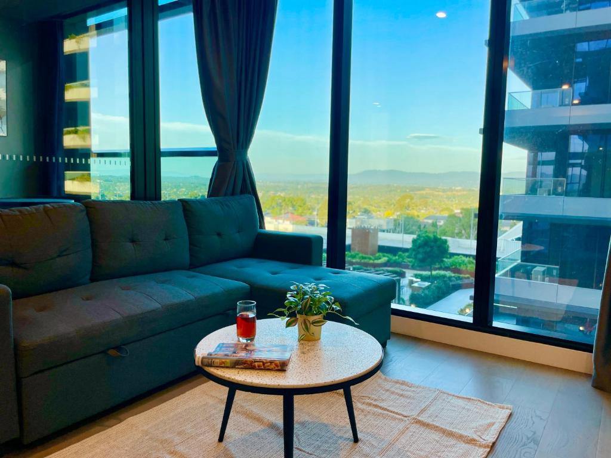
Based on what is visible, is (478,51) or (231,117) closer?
(478,51)

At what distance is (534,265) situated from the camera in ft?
9.64

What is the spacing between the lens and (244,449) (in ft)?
6.12

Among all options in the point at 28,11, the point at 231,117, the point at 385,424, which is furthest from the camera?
the point at 231,117

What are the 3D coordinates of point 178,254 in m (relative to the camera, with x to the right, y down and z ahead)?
(-0.82, 0.16, 3.01)

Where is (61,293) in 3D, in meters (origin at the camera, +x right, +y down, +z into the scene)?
(-1.22, 0.32, 2.33)

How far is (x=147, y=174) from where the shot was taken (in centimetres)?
342

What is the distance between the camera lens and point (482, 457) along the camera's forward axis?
1.84 metres

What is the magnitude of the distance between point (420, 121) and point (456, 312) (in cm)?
139

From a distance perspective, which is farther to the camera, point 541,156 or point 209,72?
point 209,72

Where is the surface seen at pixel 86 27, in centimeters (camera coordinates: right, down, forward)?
(-146, -134, 310)

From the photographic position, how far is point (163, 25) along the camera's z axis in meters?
3.66

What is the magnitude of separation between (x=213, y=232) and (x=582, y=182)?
235 centimetres

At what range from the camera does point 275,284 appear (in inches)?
108

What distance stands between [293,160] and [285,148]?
13 cm

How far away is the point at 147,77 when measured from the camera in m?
3.36

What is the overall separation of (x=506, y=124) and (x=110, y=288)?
101 inches

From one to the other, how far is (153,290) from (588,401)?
2289mm

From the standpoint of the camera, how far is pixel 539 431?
2057 millimetres

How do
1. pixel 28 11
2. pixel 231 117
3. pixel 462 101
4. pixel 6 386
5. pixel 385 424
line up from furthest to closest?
1. pixel 231 117
2. pixel 462 101
3. pixel 28 11
4. pixel 385 424
5. pixel 6 386

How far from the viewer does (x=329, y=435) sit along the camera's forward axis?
198 centimetres

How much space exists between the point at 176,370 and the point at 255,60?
101 inches
